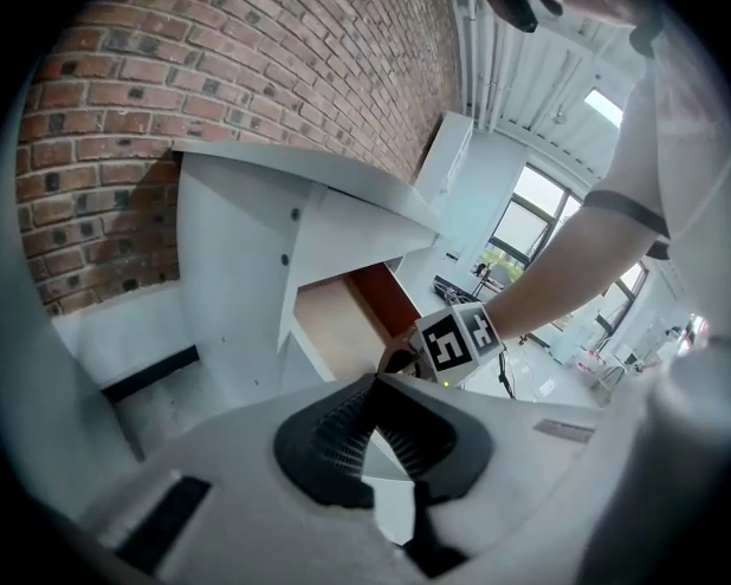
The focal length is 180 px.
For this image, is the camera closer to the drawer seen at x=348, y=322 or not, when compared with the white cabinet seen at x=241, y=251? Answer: no
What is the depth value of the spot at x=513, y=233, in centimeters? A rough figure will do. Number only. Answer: 242
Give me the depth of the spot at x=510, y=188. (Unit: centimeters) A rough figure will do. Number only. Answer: 205
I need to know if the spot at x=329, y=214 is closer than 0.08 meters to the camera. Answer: no
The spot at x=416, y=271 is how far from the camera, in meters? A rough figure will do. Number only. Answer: 1.06
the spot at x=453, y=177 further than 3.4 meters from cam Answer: no
